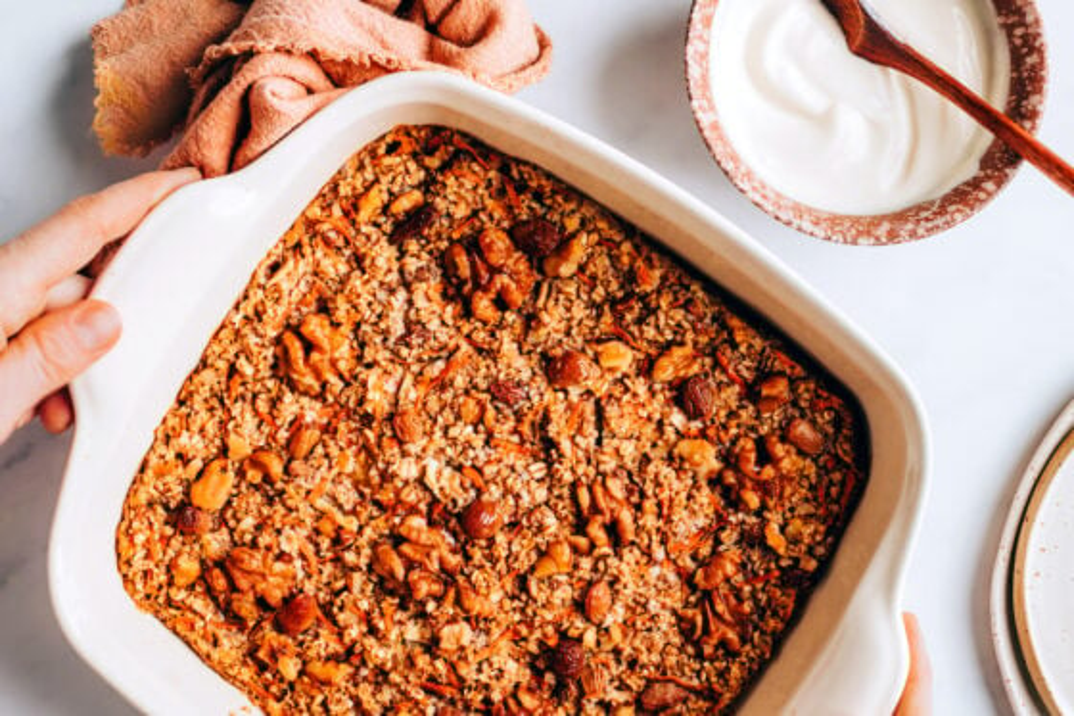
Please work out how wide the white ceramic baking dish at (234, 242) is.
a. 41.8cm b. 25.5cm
b

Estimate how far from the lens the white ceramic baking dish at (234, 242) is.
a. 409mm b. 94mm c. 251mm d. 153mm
a

